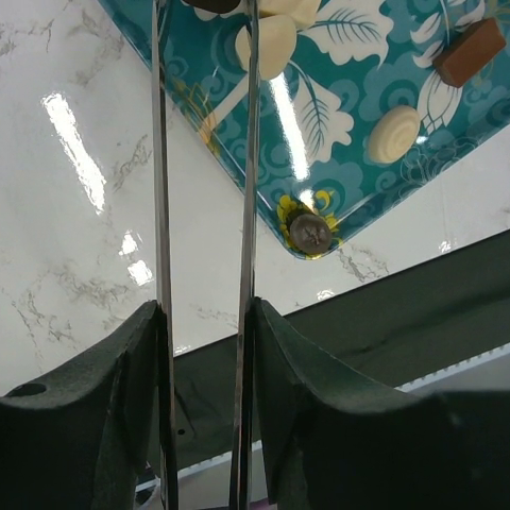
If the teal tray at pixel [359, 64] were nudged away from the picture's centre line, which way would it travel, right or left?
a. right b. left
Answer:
a
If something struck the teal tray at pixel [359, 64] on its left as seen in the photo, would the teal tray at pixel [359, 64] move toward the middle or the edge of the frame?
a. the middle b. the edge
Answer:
b
